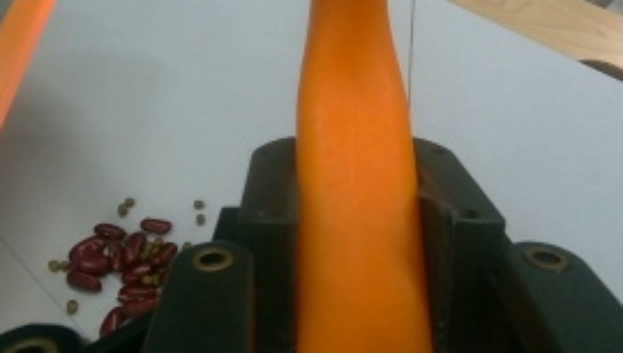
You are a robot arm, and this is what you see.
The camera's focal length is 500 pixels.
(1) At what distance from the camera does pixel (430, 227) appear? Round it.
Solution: 8 centimetres
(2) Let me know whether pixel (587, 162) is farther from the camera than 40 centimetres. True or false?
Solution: False
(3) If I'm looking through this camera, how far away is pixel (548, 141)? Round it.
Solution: 27 centimetres
